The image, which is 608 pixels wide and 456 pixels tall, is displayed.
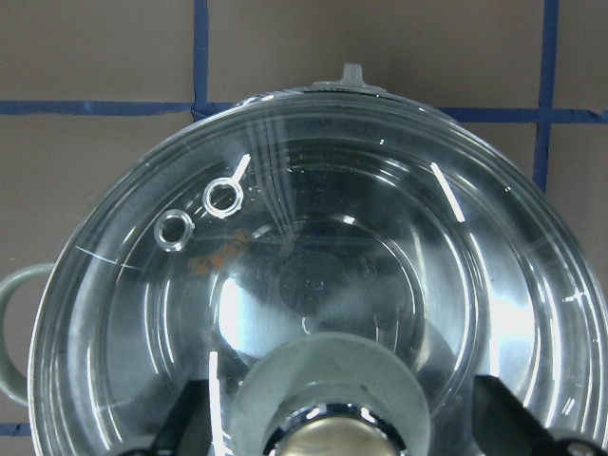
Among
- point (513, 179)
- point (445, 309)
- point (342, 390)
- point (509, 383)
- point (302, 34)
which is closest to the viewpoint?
point (342, 390)

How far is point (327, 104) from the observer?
179 mm

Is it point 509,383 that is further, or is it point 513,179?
point 509,383

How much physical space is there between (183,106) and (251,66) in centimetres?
5.4

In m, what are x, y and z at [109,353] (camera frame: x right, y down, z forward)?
(-0.086, 0.055, 0.193)

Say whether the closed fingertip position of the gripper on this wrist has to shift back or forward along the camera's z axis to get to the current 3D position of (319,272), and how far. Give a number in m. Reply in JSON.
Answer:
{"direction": "forward", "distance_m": 0.083}

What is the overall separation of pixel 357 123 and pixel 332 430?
11.8 centimetres

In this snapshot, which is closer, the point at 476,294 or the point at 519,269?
the point at 519,269

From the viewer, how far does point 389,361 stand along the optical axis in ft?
0.49

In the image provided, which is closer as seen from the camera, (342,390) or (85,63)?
(342,390)

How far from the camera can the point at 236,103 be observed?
30.5 centimetres

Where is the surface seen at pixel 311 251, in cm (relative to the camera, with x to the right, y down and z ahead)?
(0.3, 1.2, 24.2)

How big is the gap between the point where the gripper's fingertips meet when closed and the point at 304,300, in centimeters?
8.8

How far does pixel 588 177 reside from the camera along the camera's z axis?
30.9 cm

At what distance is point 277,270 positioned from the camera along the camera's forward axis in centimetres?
24.1

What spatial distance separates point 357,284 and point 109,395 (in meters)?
0.13

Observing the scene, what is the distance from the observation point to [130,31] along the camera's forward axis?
299 mm

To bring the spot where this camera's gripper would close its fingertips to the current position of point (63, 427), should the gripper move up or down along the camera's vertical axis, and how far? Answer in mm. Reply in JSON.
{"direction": "down", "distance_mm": 23}

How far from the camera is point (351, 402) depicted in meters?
0.13

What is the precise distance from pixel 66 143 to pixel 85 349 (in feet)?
0.59

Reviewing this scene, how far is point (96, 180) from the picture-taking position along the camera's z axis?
0.31m

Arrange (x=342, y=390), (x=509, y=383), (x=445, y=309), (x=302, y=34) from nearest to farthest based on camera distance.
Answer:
(x=342, y=390)
(x=509, y=383)
(x=445, y=309)
(x=302, y=34)

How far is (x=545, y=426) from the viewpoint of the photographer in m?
0.20

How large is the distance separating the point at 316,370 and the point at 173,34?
0.26m

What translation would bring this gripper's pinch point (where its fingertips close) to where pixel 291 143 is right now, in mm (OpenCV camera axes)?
(-18, -95, 29)

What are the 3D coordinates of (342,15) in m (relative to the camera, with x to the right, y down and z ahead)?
(0.025, -0.145, 0.298)

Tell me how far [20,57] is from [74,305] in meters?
0.22
